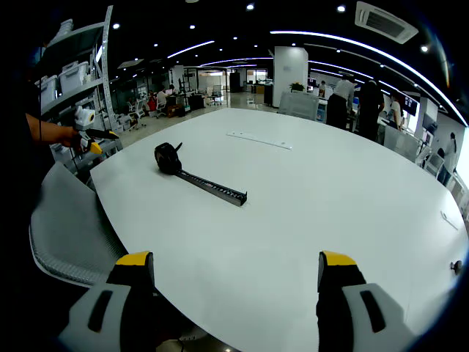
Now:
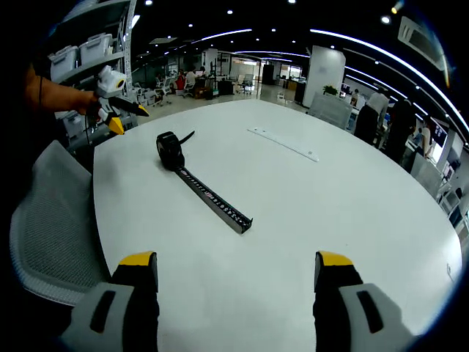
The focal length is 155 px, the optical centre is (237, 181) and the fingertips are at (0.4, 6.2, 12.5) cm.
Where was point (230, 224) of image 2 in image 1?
[230, 200]
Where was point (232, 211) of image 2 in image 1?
[230, 191]
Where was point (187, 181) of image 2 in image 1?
[188, 179]
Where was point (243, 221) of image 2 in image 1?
[240, 195]
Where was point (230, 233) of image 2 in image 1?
[230, 207]
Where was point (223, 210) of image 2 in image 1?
[223, 192]
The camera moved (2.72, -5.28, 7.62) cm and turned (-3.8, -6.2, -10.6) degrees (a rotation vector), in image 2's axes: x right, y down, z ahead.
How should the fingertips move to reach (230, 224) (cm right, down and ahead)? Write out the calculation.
Same point in image 1: (230, 200)
Lens distortion: small
With the camera's turn undone = (230, 200) rotated by (3.8, 6.2, 10.6) degrees = (244, 190)
Shift in y = 190 - 224 = -34 px
Pixels from centre = 190 - 181 = 9 px
Depth = (focal length * move down - pixels from centre * move ahead) / shift = (155 * (-5.28) - 9 * 7.62) / (-34) = (-818.4 - 68.58) / (-34) = -886.98 / (-34) = 26.1 cm
Right of the camera: about -1.2 cm
Down from the camera: about 7.4 cm
Offset = (right, down, depth) - fingertips = (-1.2, 7.4, 26.1) - (0.4, 6.2, 12.5) = (-1.6, 1.2, 13.6) cm
Between the fingers? no
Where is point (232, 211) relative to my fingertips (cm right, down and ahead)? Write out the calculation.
Same point in image 1: (230, 191)
Lens distortion: small
With the camera's turn undone = (230, 191) rotated by (3.8, 6.2, 10.6) degrees = (246, 181)
Shift in y = 181 - 211 = -30 px
Pixels from centre = 181 - 181 = 0 px
Depth = (focal length * move down - pixels from centre * move ahead) / shift = (155 * (-5.28) - 0 * 7.62) / (-30) = (-818.4 - 0) / (-30) = -818.4 / (-30) = 27.3 cm
Right of the camera = (x - centre x) * depth / focal length = (232 - 237) * 27.3 / 155 = -0.9 cm
Down from the camera = (y - centre y) * depth / focal length = (211 - 181) * 27.3 / 155 = 5.3 cm
Offset = (right, down, depth) - fingertips = (-0.9, 5.3, 27.3) - (0.4, 6.2, 12.5) = (-1.3, -0.9, 14.8) cm
Between the fingers? no
